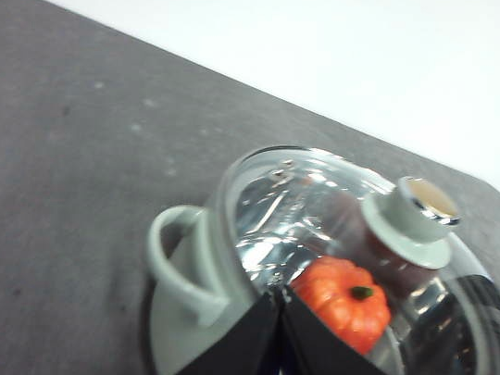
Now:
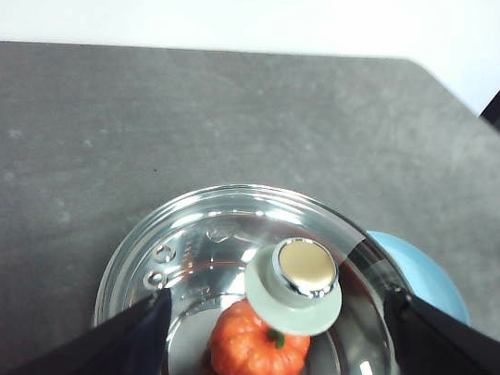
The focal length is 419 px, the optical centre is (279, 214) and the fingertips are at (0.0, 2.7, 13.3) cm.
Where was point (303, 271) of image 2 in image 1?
[429, 199]
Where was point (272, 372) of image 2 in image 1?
[350, 324]
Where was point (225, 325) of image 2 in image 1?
[312, 269]
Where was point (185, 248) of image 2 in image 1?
[290, 203]
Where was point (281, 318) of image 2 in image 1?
[394, 241]
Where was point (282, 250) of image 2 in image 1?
[409, 181]
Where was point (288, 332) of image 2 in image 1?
[397, 256]
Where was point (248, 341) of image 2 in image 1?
[334, 285]
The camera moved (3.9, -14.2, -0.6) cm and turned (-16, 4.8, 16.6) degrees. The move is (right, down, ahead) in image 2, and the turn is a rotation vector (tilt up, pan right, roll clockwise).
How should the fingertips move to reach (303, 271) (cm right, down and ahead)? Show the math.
Same point in image 1: (429, 199)
Lens distortion: small
Without the rotation = (429, 199) rotated by (16, -4.8, -16.6) degrees = (371, 41)
Shift in y = 41 - 271 = -230 px
Pixels from centre = 41 - 214 = -173 px
Depth = (focal length * move down - pixels from centre * move ahead) / shift = (419 * (-14.2) - (-173) * (-0.6)) / (-230) = (-5949.8 - 103.8) / (-230) = -6053.6 / (-230) = 26.3 cm
Right of the camera = (x - centre x) * depth / focal length = (303 - 279) * 26.3 / 419 = 1.5 cm
Down from the camera = (y - centre y) * depth / focal length = (271 - 214) * 26.3 / 419 = 3.6 cm
From the fingertips = (right, down, depth) - fingertips = (1.5, 3.6, 26.3) - (0.0, 2.7, 13.3) = (1.5, 0.9, 13.0) cm
Between the fingers? no
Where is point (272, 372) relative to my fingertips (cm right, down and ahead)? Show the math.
Same point in image 1: (350, 324)
Lens distortion: small
Without the rotation = (350, 324) rotated by (16, -4.8, -16.6) degrees = (324, 187)
Shift in y = 187 - 372 = -185 px
Pixels from centre = 187 - 214 = -27 px
Depth = (focal length * move down - pixels from centre * move ahead) / shift = (419 * (-14.2) - (-27) * (-0.6)) / (-185) = (-5949.8 - 16.2) / (-185) = -5966 / (-185) = 32.2 cm
Right of the camera = (x - centre x) * depth / focal length = (272 - 279) * 32.2 / 419 = -0.5 cm
Down from the camera = (y - centre y) * depth / focal length = (372 - 214) * 32.2 / 419 = 12.1 cm
From the fingertips = (right, down, depth) - fingertips = (-0.5, 12.1, 32.2) - (0.0, 2.7, 13.3) = (-0.5, 9.4, 18.9) cm
Between the fingers? no
